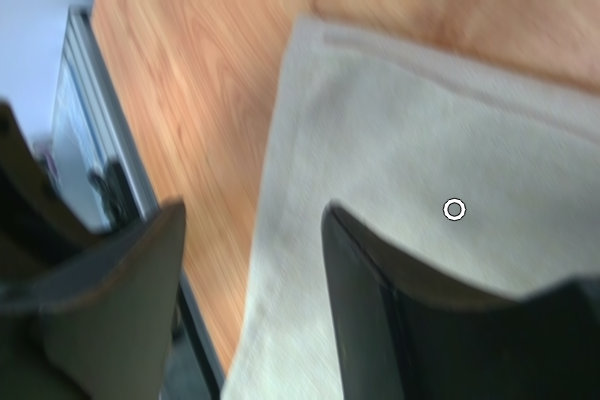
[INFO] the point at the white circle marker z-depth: 0.161 meters.
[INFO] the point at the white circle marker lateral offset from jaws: 0.076 meters right.
